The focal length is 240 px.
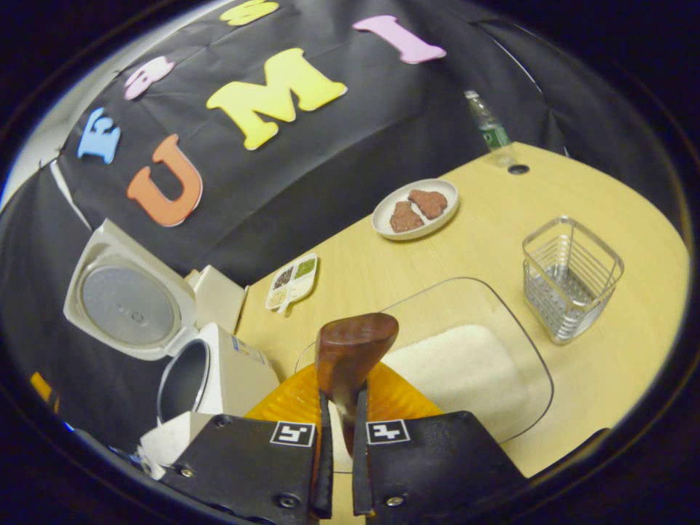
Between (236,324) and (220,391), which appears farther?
(236,324)

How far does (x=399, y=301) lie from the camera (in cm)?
34.9

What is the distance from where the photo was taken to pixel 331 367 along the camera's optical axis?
0.083 meters

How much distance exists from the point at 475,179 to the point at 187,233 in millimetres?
897

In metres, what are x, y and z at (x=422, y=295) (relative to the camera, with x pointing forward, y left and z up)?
(0.329, -0.107, -0.055)

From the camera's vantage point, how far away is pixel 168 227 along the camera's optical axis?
2.129ft

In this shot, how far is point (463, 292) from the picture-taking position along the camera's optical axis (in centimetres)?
29.0

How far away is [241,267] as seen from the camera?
0.763 metres

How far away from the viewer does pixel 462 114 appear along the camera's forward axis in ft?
1.681

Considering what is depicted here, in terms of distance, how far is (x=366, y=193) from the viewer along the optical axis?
658 millimetres

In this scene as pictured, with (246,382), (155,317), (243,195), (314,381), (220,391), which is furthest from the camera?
(243,195)

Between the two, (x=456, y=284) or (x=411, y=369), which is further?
(x=456, y=284)

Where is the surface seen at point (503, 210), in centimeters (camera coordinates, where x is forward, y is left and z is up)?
(34.7, -27.7, 10.7)

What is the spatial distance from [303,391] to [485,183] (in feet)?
1.781

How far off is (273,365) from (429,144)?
2.432 feet

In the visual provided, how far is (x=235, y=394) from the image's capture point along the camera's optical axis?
19.8 centimetres

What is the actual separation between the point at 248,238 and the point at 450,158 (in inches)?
27.58

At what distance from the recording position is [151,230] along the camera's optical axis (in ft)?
2.094

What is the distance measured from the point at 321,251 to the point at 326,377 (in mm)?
558

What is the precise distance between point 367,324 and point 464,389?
19.2 cm

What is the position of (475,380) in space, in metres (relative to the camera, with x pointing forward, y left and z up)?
(0.185, -0.129, -0.135)

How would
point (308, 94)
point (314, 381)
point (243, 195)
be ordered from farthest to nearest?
point (243, 195), point (308, 94), point (314, 381)
